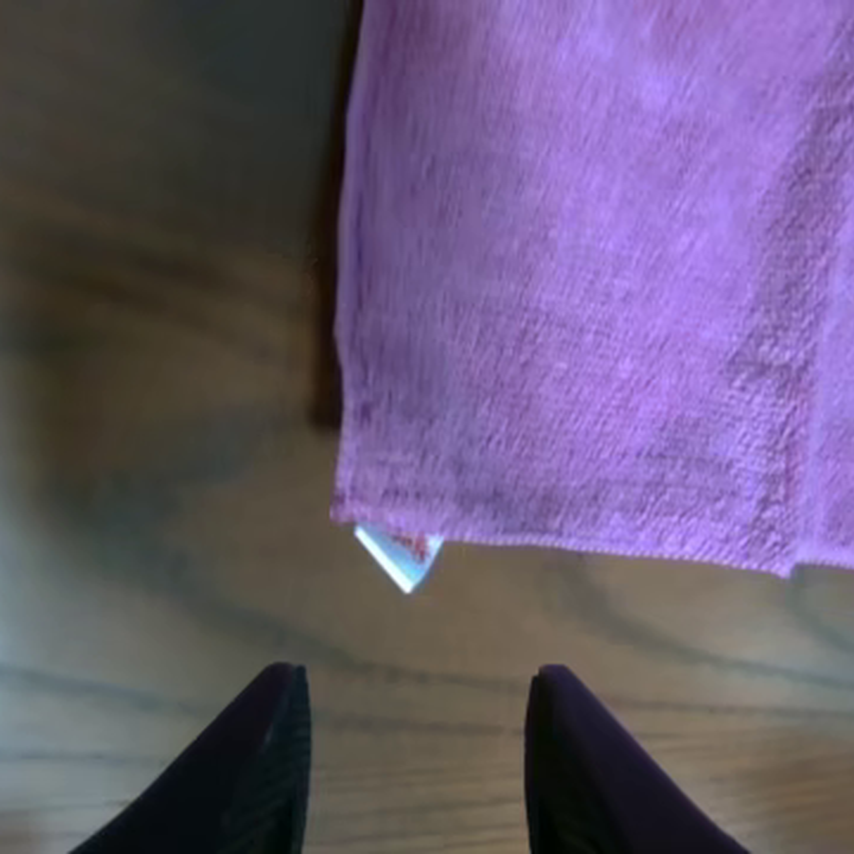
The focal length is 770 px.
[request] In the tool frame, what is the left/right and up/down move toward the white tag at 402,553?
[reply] Left 0.002 m and down 0.034 m.
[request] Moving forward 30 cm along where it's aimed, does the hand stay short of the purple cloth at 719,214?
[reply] No.
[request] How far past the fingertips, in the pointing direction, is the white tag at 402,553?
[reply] 0.078 m.
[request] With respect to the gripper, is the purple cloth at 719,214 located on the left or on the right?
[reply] Right.
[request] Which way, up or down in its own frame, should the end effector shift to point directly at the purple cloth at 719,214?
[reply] Up.
